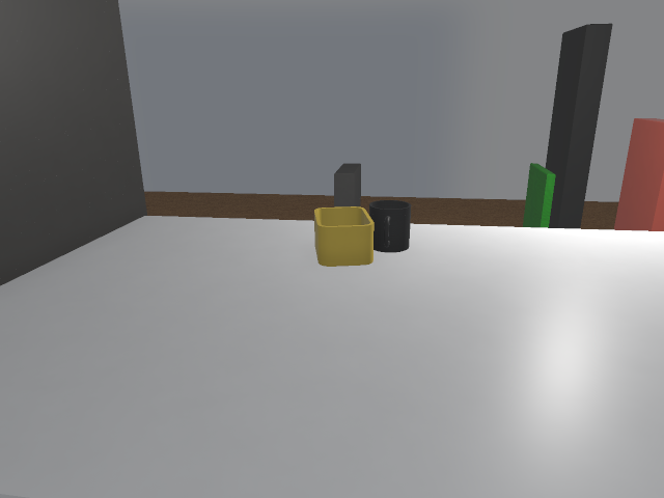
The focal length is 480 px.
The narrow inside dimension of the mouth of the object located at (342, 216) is 9.7 centimeters.
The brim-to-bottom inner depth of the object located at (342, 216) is 7.3 centimeters.
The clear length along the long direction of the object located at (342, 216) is 14.4 centimeters.
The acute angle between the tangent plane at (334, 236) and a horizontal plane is 90°.
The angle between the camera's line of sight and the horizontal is 19°.
